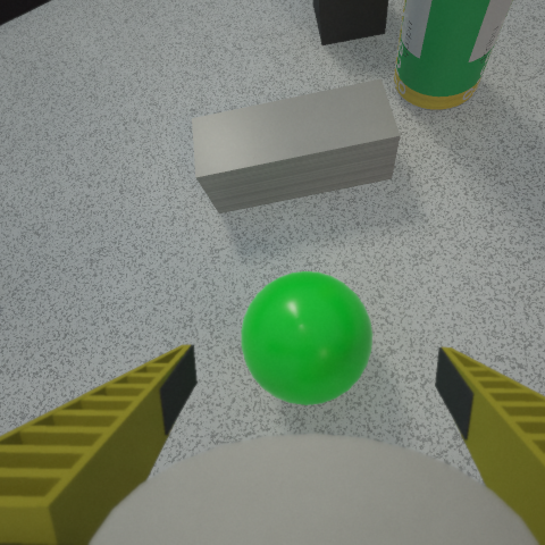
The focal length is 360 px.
Along the gripper's axis, how far is the block at (295, 147) ahead of the jaws?
Answer:
0.086 m.
What's the range from the camera to the ball?
Answer:
0.129 m.
Is pixel (100, 57) at a distance of less than 0.19 m from the tips of the gripper fingers? Reply YES or NO.
Answer:
NO.
So is the block at (295, 147) left of the fingers, or right of them?
Answer:
Left.
Looking at this frame, should the TCP go left to align with pixel (25, 392)? Reply YES or NO.
Answer:
YES.
Does pointing the jaws straight at the block at (295, 147) require an upward or a downward shift in the gripper camera image?
Answer:
Up.
Measure the sideways offset of the ball from the jaws.
Answer:
Left: 0.003 m.
